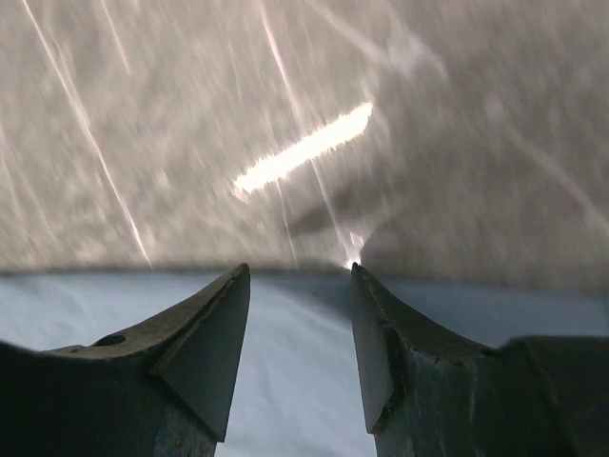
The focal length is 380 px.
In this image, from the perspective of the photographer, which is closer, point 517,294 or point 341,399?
point 517,294

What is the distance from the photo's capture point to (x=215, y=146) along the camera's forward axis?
154 mm

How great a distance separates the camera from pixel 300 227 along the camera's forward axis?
155 mm

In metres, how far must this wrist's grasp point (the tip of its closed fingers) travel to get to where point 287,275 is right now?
0.021

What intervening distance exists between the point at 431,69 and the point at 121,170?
15.0 cm

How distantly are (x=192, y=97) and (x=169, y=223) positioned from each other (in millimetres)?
66

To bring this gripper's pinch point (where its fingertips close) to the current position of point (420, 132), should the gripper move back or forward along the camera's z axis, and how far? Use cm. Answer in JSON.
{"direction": "back", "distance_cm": 2.9}

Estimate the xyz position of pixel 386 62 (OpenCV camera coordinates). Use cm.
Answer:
(2.3, -5.1, 11.5)

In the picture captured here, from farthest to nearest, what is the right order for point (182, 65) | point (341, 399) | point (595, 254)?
point (341, 399)
point (182, 65)
point (595, 254)

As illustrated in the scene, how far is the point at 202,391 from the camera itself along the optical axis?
88mm

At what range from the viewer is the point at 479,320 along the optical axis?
0.140 m

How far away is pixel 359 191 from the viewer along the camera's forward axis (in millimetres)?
138

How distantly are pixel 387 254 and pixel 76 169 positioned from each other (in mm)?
168

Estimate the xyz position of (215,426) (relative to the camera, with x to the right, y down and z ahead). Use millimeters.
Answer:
(-26, 53, 100)

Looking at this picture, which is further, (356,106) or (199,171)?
(199,171)

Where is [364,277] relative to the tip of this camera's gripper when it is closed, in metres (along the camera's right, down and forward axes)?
(0.023, -0.002, -0.026)

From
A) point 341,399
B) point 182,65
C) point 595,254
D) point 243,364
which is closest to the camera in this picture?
point 595,254

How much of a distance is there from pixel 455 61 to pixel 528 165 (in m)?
0.038

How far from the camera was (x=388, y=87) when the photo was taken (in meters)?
0.118

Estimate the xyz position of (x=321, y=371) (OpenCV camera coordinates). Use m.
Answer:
(0.005, 0.073, 0.188)

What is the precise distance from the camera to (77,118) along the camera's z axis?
7.09 inches

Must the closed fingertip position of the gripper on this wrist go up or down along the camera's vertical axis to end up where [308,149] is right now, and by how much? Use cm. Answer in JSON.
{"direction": "up", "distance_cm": 4.7}

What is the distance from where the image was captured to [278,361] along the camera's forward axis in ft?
0.649

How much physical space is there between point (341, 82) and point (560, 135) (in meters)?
0.067

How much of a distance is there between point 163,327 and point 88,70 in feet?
0.456

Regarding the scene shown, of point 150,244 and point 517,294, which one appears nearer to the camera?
point 517,294

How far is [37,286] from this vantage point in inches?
10.73
